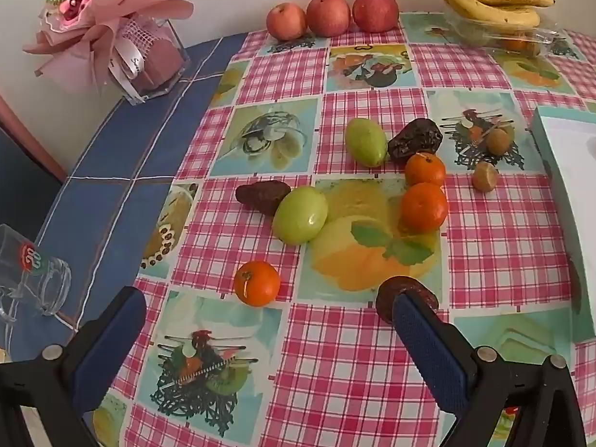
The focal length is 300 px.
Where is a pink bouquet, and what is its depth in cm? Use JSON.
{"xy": [98, 33], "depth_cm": 32.5}
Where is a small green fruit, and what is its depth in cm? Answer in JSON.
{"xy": [300, 216], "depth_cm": 22.7}
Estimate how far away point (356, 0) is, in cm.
37.9
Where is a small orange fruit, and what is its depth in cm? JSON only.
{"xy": [257, 281], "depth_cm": 21.3}
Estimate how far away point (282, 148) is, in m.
0.322
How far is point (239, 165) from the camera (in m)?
0.327
